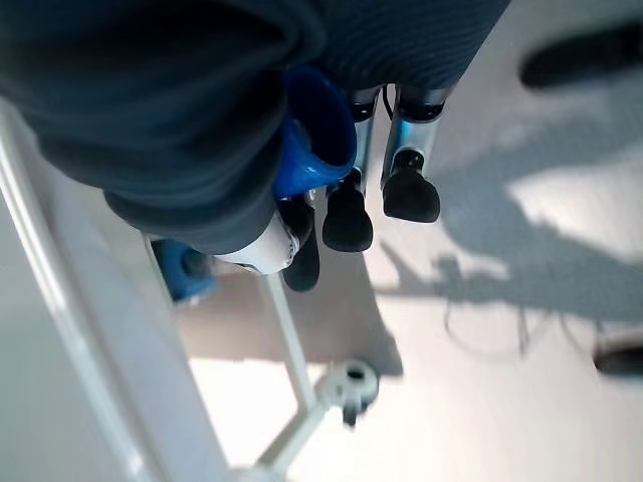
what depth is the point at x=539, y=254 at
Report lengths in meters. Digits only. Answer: 0.514
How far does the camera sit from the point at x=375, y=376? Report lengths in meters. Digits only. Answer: 0.725
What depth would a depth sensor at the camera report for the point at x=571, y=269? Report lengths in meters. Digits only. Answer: 0.498
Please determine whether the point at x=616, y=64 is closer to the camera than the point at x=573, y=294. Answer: yes
